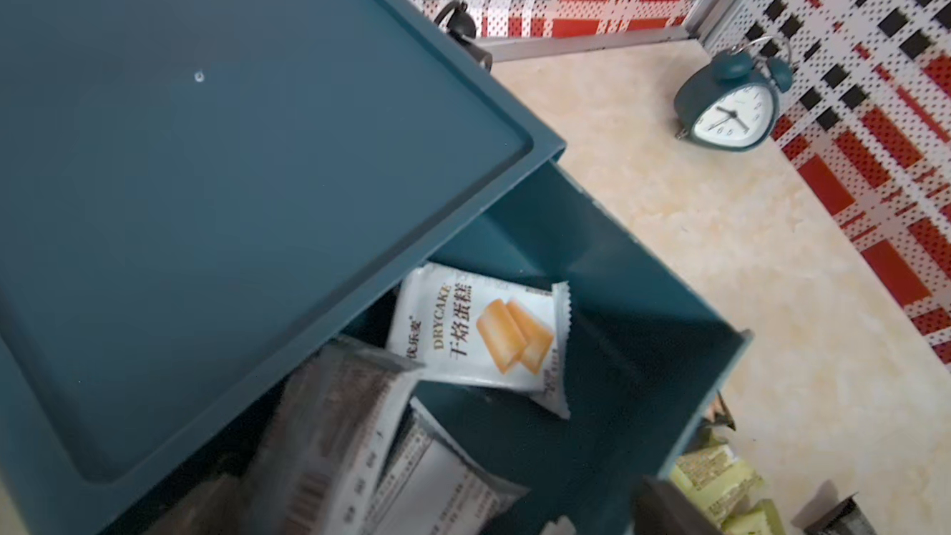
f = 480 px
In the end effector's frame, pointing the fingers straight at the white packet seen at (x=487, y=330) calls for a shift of 0.024 m to the right and 0.038 m down.
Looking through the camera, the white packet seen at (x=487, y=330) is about 0.203 m away.
